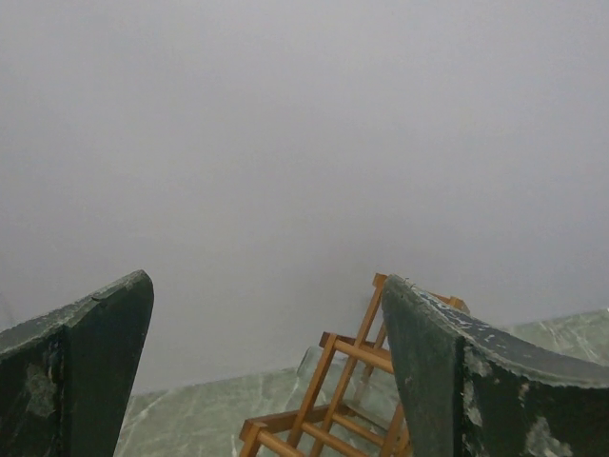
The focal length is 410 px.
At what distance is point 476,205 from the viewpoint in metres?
0.730

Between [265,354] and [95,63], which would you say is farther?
[265,354]

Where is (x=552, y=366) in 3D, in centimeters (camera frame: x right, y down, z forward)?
(4.2, 2.3, 7.0)

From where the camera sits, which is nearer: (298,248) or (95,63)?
(95,63)

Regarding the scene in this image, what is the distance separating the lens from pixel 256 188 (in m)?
0.620

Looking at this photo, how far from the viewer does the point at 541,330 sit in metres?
0.862

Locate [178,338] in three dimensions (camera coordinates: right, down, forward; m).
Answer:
(-0.219, 0.191, 0.699)

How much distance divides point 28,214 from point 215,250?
10.64 inches

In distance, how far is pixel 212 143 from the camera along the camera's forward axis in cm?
57.6

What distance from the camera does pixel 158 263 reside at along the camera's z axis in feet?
2.076

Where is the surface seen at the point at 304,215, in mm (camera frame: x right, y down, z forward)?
(-1, -20, 660)

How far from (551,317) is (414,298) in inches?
36.97

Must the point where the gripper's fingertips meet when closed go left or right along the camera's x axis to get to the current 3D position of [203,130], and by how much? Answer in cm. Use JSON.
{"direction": "left", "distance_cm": 12.7}

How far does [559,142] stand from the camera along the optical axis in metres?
0.713

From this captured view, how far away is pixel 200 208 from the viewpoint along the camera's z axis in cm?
61.2

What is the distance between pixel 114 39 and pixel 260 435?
484 mm

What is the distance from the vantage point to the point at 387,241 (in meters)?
0.718

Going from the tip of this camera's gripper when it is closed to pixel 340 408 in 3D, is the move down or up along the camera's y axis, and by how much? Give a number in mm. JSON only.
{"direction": "down", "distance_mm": 251}

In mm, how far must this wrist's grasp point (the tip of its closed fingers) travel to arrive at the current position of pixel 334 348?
389

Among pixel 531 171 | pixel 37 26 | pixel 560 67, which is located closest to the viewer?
pixel 37 26

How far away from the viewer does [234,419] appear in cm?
67.4

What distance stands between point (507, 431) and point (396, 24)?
593mm

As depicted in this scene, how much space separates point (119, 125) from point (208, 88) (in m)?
0.129

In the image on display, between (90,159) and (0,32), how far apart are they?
17.2 centimetres

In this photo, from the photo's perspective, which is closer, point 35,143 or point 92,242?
point 35,143

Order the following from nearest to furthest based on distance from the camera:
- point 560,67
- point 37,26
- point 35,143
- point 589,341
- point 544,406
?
1. point 544,406
2. point 37,26
3. point 35,143
4. point 560,67
5. point 589,341

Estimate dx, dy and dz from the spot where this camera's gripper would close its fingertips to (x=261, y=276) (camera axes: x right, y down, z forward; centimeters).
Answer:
(-5.9, 6.2, 54.0)
